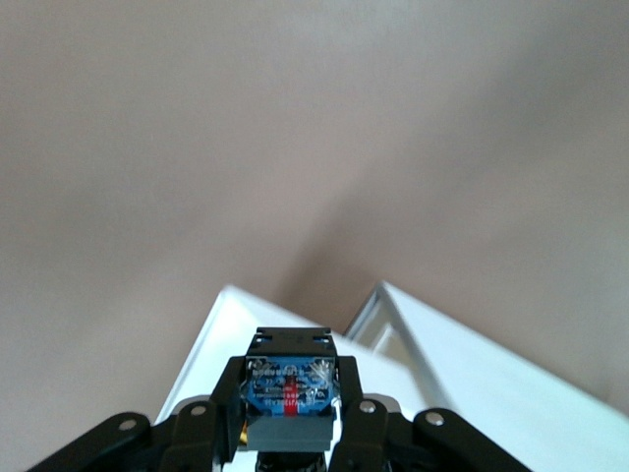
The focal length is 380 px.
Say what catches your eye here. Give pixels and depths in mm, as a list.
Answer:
- red button (291,403): 138 mm

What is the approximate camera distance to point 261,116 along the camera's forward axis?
0.365 metres

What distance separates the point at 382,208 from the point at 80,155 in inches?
11.98

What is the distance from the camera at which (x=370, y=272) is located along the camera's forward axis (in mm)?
413

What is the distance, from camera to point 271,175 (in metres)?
0.380

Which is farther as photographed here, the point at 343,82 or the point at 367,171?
the point at 367,171

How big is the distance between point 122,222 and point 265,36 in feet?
0.757

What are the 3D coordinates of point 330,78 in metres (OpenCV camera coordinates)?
(0.013, -0.150, 0.358)

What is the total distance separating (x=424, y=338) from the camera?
311 millimetres

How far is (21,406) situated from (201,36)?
1.509 feet

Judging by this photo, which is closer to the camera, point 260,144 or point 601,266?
point 260,144

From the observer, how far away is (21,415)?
0.443m

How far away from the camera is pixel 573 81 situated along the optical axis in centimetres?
36.6

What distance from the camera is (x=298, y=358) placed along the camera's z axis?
0.140m

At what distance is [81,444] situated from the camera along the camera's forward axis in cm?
9.9

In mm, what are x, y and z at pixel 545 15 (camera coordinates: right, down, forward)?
(213, -206, 349)

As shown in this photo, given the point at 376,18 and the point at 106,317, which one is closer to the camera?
the point at 376,18

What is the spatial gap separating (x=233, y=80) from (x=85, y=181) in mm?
178
